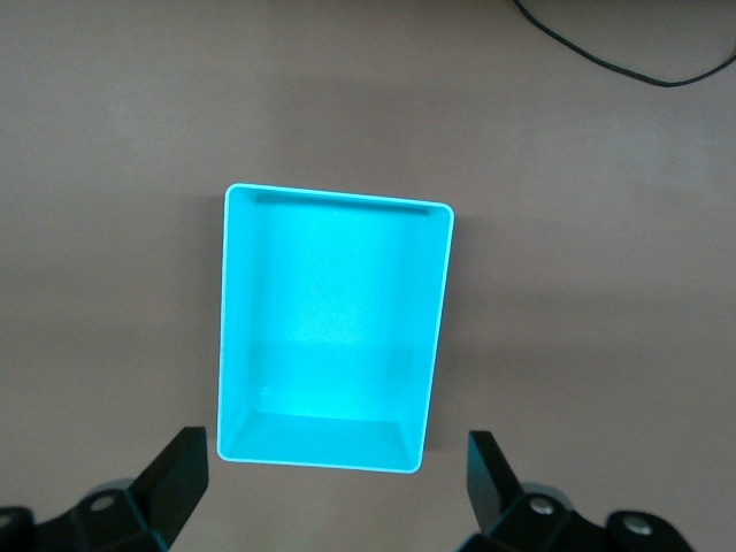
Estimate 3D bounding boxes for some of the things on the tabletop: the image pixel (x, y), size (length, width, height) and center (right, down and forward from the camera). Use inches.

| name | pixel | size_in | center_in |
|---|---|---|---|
| blue plastic bin | [331, 301] | [12.4, 9.3, 3.8] | [-1.7, 2.4, 21.2] |

